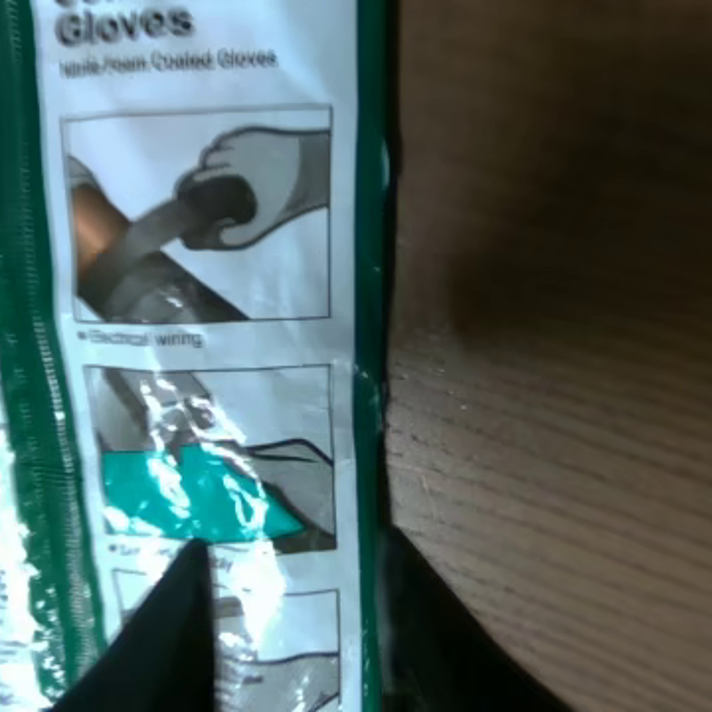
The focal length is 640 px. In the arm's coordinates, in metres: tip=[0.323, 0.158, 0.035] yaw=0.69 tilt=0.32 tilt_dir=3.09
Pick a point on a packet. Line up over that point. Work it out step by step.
Packet: pixel (91, 167)
Going straight down, the gripper lands at: (323, 492)
Offset right in the image ≈ -0.044 m
Offset up in the image ≈ 0.063 m
Image right, in the arm's axes = (cos(yaw), sin(yaw)) = (cos(0.69), sin(0.69)) = (0.771, 0.637)
Image up, in the arm's axes = (-sin(yaw), cos(yaw)) = (-0.637, 0.771)
Move = offset right * image right + offset up * image up = -0.044 * (0.771, 0.637) + 0.063 * (-0.637, 0.771) = (-0.074, 0.021) m
New position = tip + move = (0.323, 0.158) + (-0.074, 0.021) = (0.249, 0.179) m
Length of the move = sqrt((-0.074)^2 + 0.021^2) = 0.077 m
Lined up already (within 0.02 m)? 0.077 >= 0.02, so no
